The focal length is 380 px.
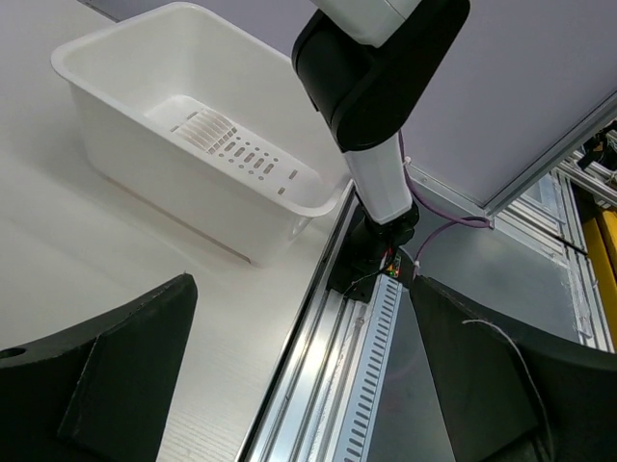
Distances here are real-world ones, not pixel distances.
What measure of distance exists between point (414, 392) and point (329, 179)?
0.35 m

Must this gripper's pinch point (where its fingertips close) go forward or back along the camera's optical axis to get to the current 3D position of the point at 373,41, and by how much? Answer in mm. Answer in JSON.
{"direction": "forward", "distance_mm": 91}

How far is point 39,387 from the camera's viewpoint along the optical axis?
6.1 centimetres

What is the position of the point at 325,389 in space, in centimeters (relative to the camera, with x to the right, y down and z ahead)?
(1.9, 19.3, 46.5)

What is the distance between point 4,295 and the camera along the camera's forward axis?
396mm

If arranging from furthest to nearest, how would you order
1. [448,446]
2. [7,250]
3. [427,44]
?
[448,446] > [7,250] > [427,44]

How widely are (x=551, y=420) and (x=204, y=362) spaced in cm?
41.7

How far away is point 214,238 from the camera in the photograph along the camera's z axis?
0.51 metres

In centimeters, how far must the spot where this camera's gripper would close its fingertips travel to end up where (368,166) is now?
24.5

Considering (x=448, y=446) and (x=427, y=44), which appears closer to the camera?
(x=427, y=44)

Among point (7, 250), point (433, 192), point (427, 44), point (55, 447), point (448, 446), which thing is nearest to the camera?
point (55, 447)

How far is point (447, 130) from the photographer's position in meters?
0.76

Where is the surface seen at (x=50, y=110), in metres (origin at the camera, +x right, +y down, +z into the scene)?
(-0.389, -0.187, 0.557)

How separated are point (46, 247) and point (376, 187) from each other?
391 mm

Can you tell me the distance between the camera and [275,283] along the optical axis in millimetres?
528

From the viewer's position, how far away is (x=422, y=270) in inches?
25.64

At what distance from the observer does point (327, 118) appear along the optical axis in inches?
11.59

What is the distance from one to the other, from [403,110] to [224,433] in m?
0.36

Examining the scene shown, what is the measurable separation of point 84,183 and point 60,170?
3.6 cm

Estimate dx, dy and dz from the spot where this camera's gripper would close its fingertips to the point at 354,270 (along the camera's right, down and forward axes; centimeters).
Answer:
(7.0, 3.7, 43.1)

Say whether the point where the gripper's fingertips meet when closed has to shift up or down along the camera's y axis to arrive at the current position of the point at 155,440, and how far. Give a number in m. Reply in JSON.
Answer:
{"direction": "down", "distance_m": 0.041}

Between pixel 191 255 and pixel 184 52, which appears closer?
pixel 191 255

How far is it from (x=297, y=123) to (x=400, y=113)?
357mm

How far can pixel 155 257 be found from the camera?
48.4 cm

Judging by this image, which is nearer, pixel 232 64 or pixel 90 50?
pixel 90 50

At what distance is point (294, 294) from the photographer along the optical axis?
1.737 feet

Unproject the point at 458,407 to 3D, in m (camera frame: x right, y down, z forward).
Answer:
(0.042, 0.049, 0.105)
